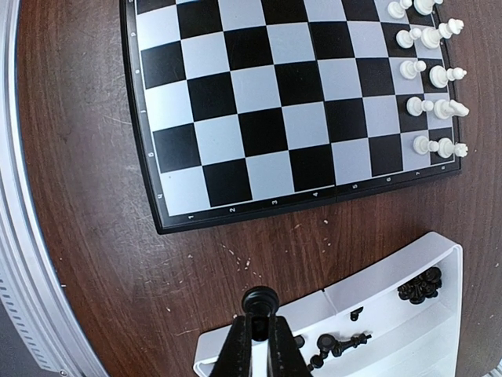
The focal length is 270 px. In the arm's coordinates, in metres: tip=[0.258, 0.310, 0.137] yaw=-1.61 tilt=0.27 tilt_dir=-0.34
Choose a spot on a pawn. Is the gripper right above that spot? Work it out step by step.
Pawn: at (405, 38)
Where the gripper would land: (258, 325)
Gap right in the picture ≈ 0.131 m
Gap up in the picture ≈ 0.158 m
Picture right, in the arm's axes = (cos(yaw), sin(yaw)) = (cos(-1.61), sin(-1.61)) = (-0.039, -0.999)
Picture up, in the arm's axes = (-sin(yaw), cos(yaw)) = (0.999, -0.039)
Move = gap right * picture right + gap up * picture up = 0.131 * (-0.039, -0.999) + 0.158 * (0.999, -0.039) = (0.153, -0.137) m
Goal = tip + move = (0.258, 0.310) + (0.153, -0.137) = (0.411, 0.173) m
Length of the move = sqrt(0.153^2 + (-0.137)^2) = 0.205 m
Lined up (within 0.02 m)? 0.205 >= 0.02, so no
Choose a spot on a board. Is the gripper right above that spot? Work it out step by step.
Board: at (269, 111)
Where the gripper would land: (258, 325)
Gap right in the picture ≈ 0.018 m
Gap up in the picture ≈ 0.092 m
Picture right, in the arm's axes = (cos(yaw), sin(yaw)) = (cos(-1.61), sin(-1.61)) = (-0.039, -0.999)
Picture up, in the arm's axes = (-sin(yaw), cos(yaw)) = (0.999, -0.039)
Move = gap right * picture right + gap up * picture up = 0.018 * (-0.039, -0.999) + 0.092 * (0.999, -0.039) = (0.091, -0.022) m
Goal = tip + move = (0.258, 0.310) + (0.091, -0.022) = (0.349, 0.288) m
Length of the move = sqrt(0.091^2 + (-0.022)^2) = 0.094 m
Lined up (within 0.02 m)? 0.094 >= 0.02, so no
